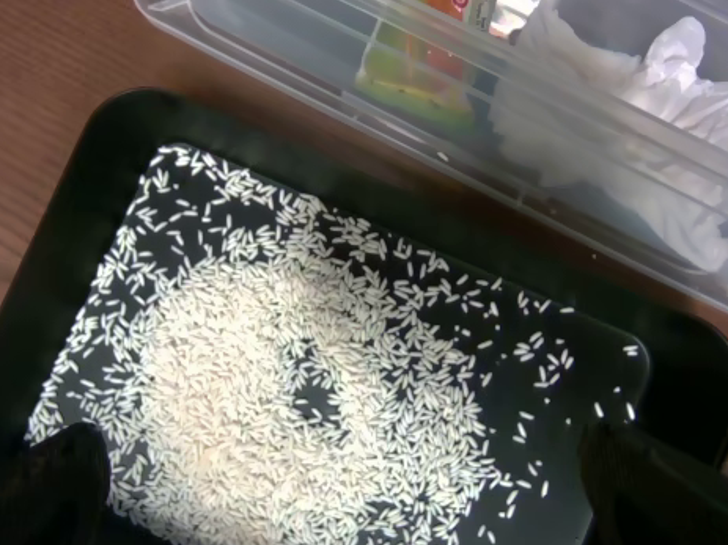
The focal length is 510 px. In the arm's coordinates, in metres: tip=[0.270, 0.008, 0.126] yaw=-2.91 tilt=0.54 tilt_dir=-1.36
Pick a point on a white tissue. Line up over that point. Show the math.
White tissue: pixel (711, 109)
Going straight down, the gripper lands at: (333, 369)
Gap right in the image ≈ 0.150 m
Gap up in the image ≈ 0.108 m
Image right, in the arm's axes = (cos(yaw), sin(yaw)) = (cos(-2.91), sin(-2.91)) = (-0.973, -0.230)
Image up, in the arm's axes = (-sin(yaw), cos(yaw)) = (0.230, -0.973)
Move = gap right × image right + gap up × image up = 0.150 × (-0.973, -0.230) + 0.108 × (0.230, -0.973) = (-0.121, -0.140) m
Goal = tip + move = (0.270, 0.008) + (-0.121, -0.140) = (0.149, -0.132) m
Length of the move = √((-0.121)² + (-0.140)²) = 0.185 m
Lined up to begin with (within 0.02 m)? 0.185 ≥ 0.02, so no
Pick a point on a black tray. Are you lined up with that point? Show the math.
Black tray: pixel (145, 120)
Going straight down, the gripper lands at: (333, 369)
Gap right in the image ≈ -0.081 m
Gap up in the image ≈ 0.106 m
Image right, in the arm's axes = (cos(yaw), sin(yaw)) = (cos(-2.91), sin(-2.91)) = (-0.973, -0.230)
Image up, in the arm's axes = (-sin(yaw), cos(yaw)) = (0.230, -0.973)
Move = gap right × image right + gap up × image up = -0.081 × (-0.973, -0.230) + 0.106 × (0.230, -0.973) = (0.103, -0.085) m
Goal = tip + move = (0.270, 0.008) + (0.103, -0.085) = (0.373, -0.077) m
Length of the move = √(0.103² + (-0.085)²) = 0.134 m
Lined up (within 0.02 m)? 0.134 ≥ 0.02, so no
